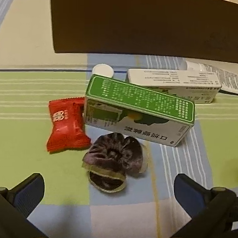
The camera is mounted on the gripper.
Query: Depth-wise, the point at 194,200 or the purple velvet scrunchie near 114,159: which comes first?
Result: The point at 194,200.
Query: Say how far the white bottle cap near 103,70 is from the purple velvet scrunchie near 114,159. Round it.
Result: 10 cm.
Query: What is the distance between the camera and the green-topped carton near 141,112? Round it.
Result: 24 cm.
